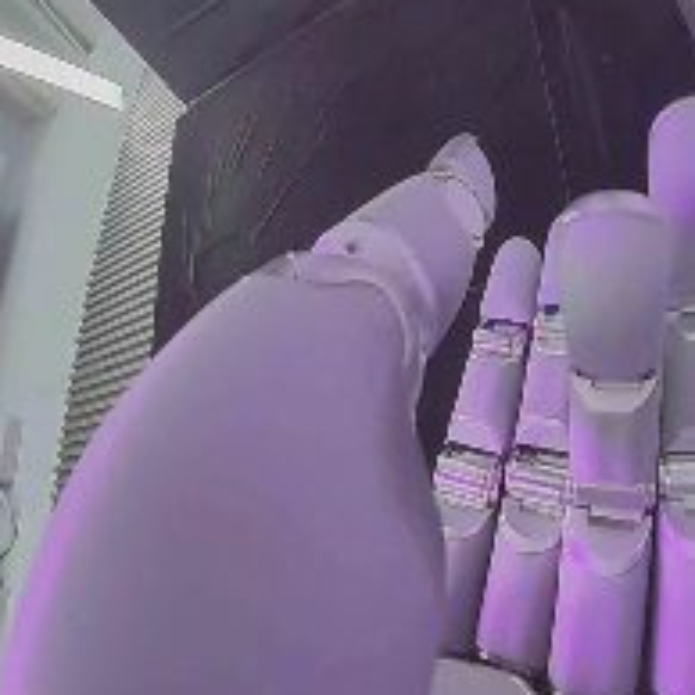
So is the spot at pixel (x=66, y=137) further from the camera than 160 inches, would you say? Nope.
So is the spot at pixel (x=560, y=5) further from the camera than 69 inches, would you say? Nope.
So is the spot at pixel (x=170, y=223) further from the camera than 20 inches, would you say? Yep.
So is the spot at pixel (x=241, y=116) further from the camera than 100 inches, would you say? Nope.
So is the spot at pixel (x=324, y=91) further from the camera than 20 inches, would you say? Yep.
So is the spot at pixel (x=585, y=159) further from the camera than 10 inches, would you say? Yep.
